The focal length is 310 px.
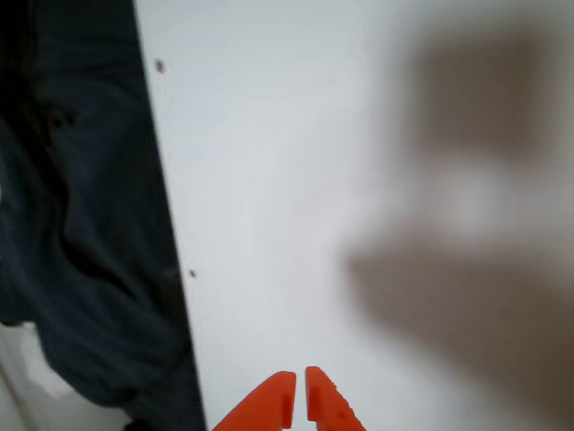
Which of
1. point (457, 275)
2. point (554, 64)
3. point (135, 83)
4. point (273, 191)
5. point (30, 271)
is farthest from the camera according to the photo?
point (30, 271)

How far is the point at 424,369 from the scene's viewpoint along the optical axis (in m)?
0.13

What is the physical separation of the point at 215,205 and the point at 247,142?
0.05 metres

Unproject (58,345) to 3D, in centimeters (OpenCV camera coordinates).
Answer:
(-32.7, 18.1, 44.8)

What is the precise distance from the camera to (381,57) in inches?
3.92

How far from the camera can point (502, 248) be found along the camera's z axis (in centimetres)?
9.6

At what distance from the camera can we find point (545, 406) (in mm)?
102

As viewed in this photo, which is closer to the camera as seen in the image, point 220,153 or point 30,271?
point 220,153

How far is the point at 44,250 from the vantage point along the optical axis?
1.361 feet

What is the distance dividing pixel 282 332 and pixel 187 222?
94mm

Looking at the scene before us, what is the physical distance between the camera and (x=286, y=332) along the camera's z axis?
0.18m

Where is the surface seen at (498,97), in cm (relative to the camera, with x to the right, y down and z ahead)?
(5.8, -3.3, 8.4)

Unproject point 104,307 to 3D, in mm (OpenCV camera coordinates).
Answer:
(-233, 113, 403)

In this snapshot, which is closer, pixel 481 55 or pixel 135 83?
pixel 481 55

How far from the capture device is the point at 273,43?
4.80 inches

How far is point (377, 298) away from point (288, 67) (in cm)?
10.0

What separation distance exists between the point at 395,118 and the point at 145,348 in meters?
0.45

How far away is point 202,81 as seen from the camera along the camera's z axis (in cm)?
15.4

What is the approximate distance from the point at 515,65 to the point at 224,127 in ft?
0.39

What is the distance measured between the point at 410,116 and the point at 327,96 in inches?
1.24

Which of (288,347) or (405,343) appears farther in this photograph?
(288,347)

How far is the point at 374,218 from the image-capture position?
11.9 cm

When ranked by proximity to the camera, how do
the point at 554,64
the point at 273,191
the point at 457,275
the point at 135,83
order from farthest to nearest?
the point at 135,83
the point at 273,191
the point at 457,275
the point at 554,64
